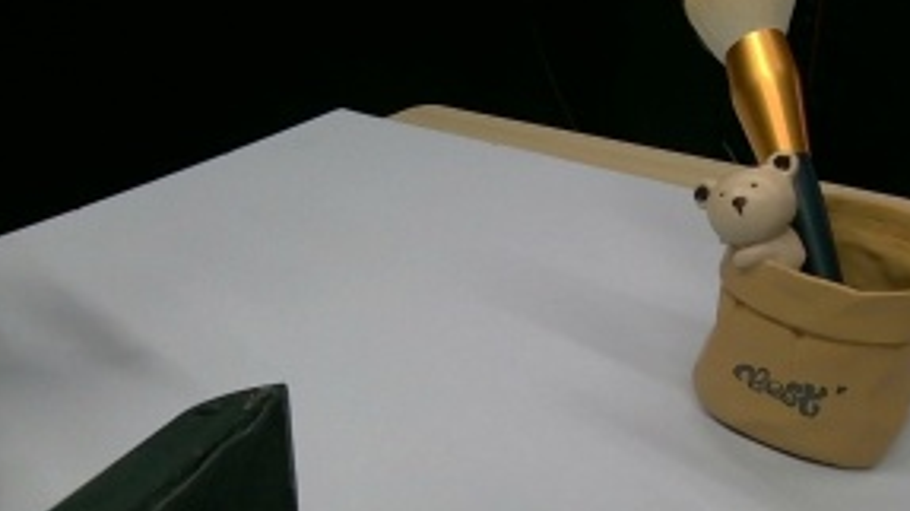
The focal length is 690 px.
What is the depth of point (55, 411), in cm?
32.4
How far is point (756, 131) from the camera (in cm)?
24.7
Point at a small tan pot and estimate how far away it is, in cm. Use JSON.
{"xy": [819, 357], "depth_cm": 22.4}
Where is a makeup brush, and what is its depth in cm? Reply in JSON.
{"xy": [740, 33], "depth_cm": 24.6}
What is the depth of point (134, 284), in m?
0.416
